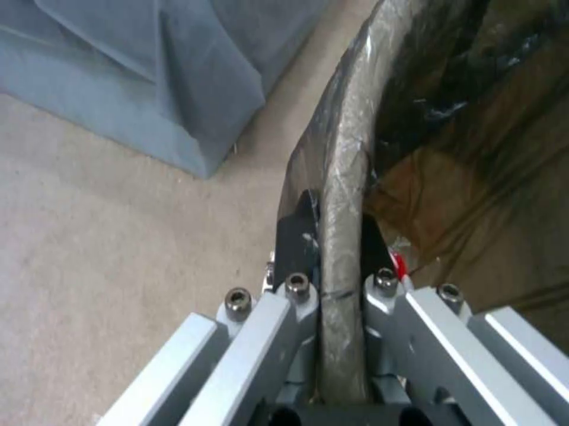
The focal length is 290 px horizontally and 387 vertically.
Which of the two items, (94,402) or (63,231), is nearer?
(94,402)

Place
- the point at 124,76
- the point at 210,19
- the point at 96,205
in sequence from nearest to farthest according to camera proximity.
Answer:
1. the point at 210,19
2. the point at 124,76
3. the point at 96,205

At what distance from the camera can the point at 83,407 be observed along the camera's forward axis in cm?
37.3

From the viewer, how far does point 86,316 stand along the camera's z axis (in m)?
0.437

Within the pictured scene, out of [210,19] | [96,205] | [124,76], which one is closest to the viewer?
[210,19]

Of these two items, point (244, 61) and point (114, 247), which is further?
point (114, 247)

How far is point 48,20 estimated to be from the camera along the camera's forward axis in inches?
17.89

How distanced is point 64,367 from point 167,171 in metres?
0.299

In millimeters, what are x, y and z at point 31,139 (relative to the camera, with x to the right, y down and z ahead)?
(-582, -137, 663)

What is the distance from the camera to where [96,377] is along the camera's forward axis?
0.391 m

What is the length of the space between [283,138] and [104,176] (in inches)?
14.50

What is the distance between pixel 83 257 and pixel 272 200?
330 mm

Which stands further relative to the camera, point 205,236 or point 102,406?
point 205,236

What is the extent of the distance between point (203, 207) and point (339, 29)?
56.8cm

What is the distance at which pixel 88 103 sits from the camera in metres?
0.587

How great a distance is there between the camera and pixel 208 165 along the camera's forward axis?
1.785ft

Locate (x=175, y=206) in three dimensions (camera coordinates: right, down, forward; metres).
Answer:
(-0.200, -0.017, 0.536)

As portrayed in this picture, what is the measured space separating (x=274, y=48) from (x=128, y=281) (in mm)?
393

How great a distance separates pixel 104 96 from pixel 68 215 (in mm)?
181

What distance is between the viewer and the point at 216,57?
15.16 inches

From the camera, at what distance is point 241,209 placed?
523mm

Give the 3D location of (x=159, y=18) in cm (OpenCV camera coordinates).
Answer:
(-14.9, -18.1, 34.7)

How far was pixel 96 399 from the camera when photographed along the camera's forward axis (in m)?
0.377
